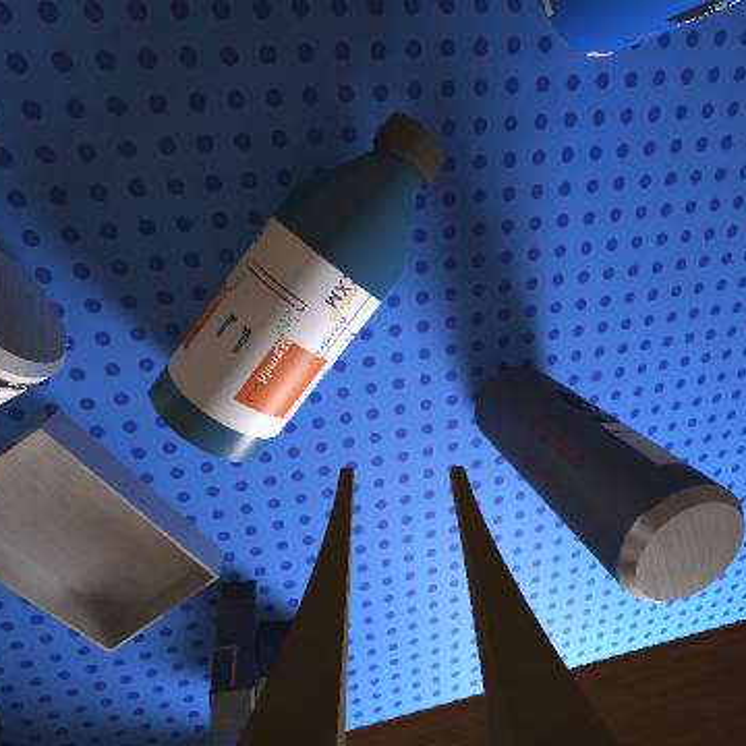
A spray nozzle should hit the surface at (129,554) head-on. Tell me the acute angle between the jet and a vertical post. approximately 0°
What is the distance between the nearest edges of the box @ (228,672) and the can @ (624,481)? approximately 172 millimetres
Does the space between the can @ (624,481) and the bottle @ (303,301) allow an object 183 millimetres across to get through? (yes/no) no
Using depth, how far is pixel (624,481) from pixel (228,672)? approximately 214 millimetres
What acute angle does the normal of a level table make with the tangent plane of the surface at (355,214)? approximately 59°
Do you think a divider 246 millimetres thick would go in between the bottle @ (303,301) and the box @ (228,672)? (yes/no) no
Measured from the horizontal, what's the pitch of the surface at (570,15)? approximately 90°
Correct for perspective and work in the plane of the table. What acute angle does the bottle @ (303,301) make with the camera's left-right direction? approximately 51°
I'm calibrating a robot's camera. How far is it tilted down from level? approximately 66°
